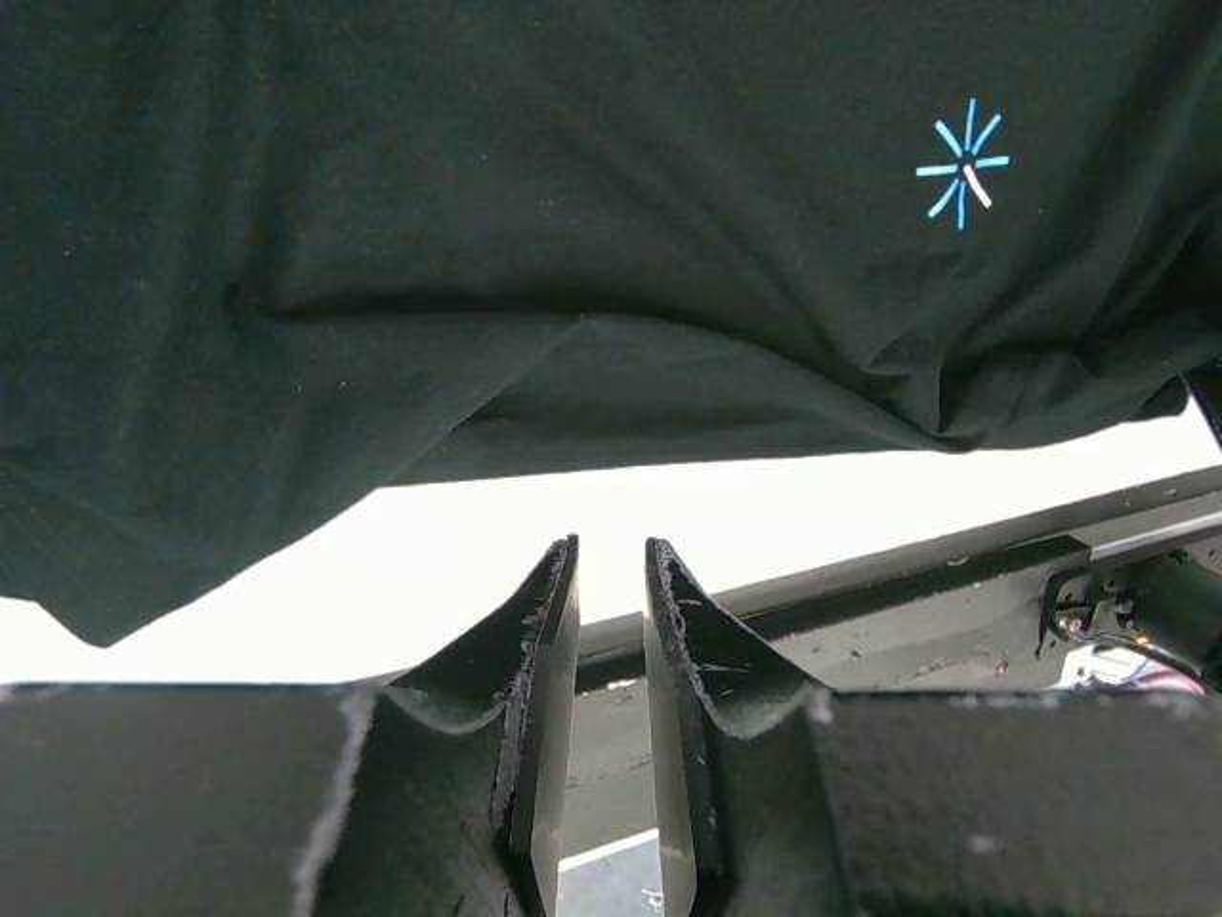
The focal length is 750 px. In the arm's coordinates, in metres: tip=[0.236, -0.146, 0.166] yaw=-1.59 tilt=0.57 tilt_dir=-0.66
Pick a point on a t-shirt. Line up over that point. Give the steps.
T-shirt: at (333, 253)
Where the gripper would land: (479, 372)
Error right in the image ≈ -0.042 m
Error up in the image ≈ 0.041 m
Image right, in the arm's axes = (cos(yaw), sin(yaw)) = (cos(-1.59), sin(-1.59)) = (-0.019, -1.000)
Image up, in the arm's axes = (-sin(yaw), cos(yaw)) = (1.000, -0.019)
Move = error right * image right + error up * image up = -0.042 * (-0.019, -1.000) + 0.041 * (1.000, -0.019) = (0.042, 0.041) m
Goal = tip + move = (0.236, -0.146) + (0.042, 0.041) = (0.278, -0.105) m
Distance to move = sqrt(0.042^2 + 0.041^2) = 0.059 m
Already lined up (within 0.02 m)? 0.059 >= 0.02, so no
